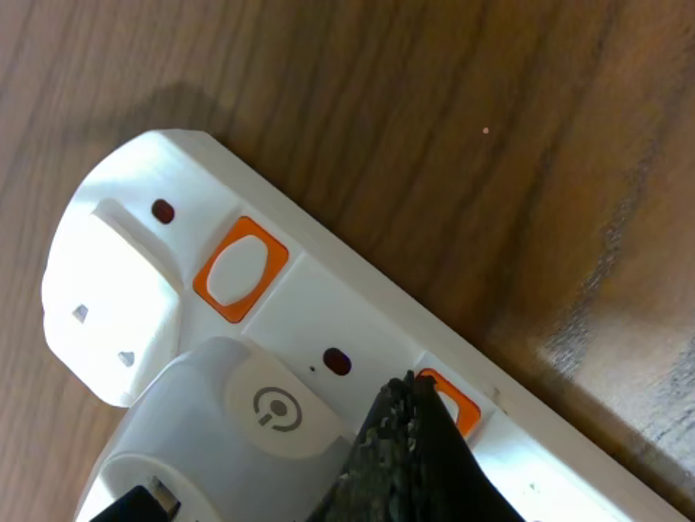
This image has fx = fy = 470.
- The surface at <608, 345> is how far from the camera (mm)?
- 103 millimeters
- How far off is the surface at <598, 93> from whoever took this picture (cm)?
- 9 centimeters
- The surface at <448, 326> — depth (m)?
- 0.12 meters
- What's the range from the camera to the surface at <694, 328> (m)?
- 0.09 meters
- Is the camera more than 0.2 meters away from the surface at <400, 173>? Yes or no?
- no
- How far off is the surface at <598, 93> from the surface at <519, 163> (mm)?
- 21 millimeters
